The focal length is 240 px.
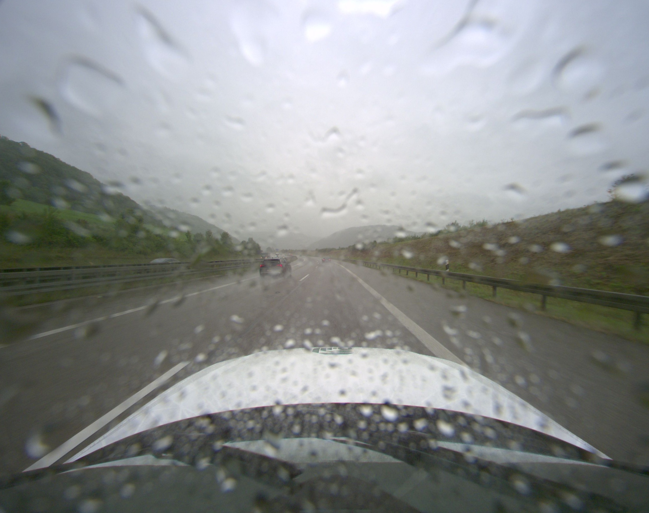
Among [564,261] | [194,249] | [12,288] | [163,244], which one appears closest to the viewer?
[12,288]

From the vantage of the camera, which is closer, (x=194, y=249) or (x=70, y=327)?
(x=70, y=327)

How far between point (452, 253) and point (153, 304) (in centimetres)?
2352

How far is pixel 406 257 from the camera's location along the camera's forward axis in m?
33.5

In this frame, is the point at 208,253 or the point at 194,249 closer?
the point at 194,249

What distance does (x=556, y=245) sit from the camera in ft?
43.9

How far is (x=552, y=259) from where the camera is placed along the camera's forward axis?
1220 cm

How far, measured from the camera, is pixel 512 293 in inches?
425

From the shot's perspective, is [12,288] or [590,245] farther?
[590,245]

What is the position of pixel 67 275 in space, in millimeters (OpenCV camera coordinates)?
(-10107, 763, 9394)

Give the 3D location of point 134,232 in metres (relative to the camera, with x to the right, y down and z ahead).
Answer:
(-36.90, -4.32, 46.11)

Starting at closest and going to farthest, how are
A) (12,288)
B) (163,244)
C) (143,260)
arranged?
(12,288) < (143,260) < (163,244)

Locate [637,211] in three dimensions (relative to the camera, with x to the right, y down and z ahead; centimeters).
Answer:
(1489, -207, 1171)

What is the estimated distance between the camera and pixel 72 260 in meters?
30.7

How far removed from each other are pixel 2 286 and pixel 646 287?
21.6m

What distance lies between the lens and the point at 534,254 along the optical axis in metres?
13.9

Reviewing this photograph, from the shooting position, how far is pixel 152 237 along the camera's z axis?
49.4m

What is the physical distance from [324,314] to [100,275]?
13.0 m

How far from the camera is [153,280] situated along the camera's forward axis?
14.0 meters

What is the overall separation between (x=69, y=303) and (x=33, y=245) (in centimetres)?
3208

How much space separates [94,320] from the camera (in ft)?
20.7

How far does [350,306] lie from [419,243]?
35.1 m

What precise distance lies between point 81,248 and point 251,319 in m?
44.3
